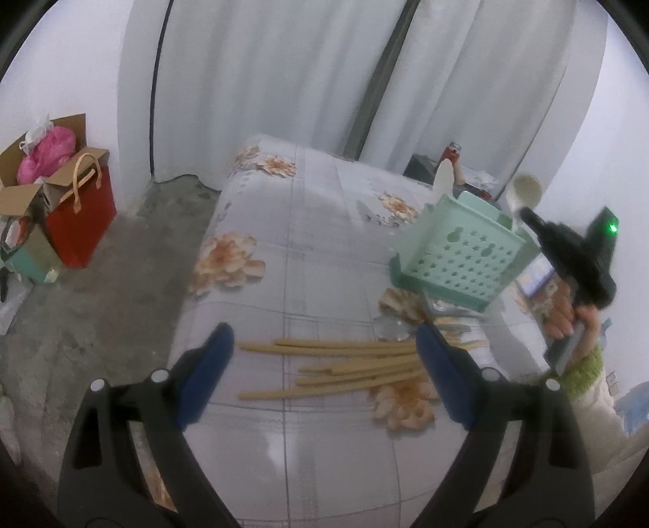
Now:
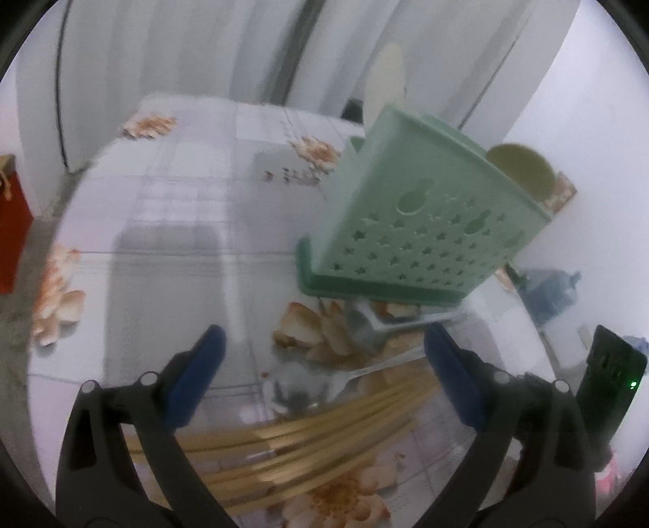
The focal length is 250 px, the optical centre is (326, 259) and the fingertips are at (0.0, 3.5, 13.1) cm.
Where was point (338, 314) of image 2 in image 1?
[411, 299]
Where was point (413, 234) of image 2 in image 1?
[454, 255]
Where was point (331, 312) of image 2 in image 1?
[408, 297]
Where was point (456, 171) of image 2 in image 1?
[474, 224]
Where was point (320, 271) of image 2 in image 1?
[405, 272]
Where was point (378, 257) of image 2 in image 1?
[435, 267]
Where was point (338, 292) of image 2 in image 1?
[413, 286]
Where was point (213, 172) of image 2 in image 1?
[333, 209]
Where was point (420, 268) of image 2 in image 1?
[457, 277]
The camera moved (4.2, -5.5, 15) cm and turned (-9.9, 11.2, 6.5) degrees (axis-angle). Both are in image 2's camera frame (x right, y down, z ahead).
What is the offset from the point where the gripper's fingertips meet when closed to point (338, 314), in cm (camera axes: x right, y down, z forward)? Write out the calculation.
Same point in image 1: (411, 299)
Lens distortion: small
With the camera's turn undone = (411, 299) rotated by (9.9, -11.2, -6.5) degrees = (360, 248)
Parallax in y = 248 - 314 = -66 px
Pixels from centre = 248 - 259 = -11 px
Depth = (focal length * move down - pixels from centre * move ahead) / parallax = (250 * (-5.5) - (-11) * 15) / (-66) = (-1375 - (-165)) / (-66) = -1210 / (-66) = 18.3 cm
Right of the camera: about 1.0 cm
Down from the camera: about 4.2 cm
Offset = (right, down, depth) - fingertips = (1.0, 4.2, 18.3) - (0.0, 3.5, 13.1) = (1.0, 0.7, 5.2) cm
Is that point where the fingertips would close? no
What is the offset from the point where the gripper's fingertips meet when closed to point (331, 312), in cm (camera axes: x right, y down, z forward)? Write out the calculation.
Same point in image 1: (408, 297)
Lens distortion: small
With the camera's turn undone = (408, 297) rotated by (9.9, -11.2, -6.5) degrees = (357, 246)
Parallax in y = 246 - 312 = -66 px
Pixels from centre = 246 - 259 = -13 px
Depth = (focal length * move down - pixels from centre * move ahead) / parallax = (250 * (-5.5) - (-13) * 15) / (-66) = (-1375 - (-195)) / (-66) = -1180 / (-66) = 17.9 cm
Right of the camera = (x - centre x) * depth / focal length = (331 - 326) * 17.9 / 250 = 0.4 cm
Down from the camera = (y - centre y) * depth / focal length = (312 - 259) * 17.9 / 250 = 3.8 cm
Offset = (right, down, depth) - fingertips = (0.4, 3.8, 17.9) - (0.0, 3.5, 13.1) = (0.4, 0.3, 4.8) cm
Is that point where the fingertips would close? no
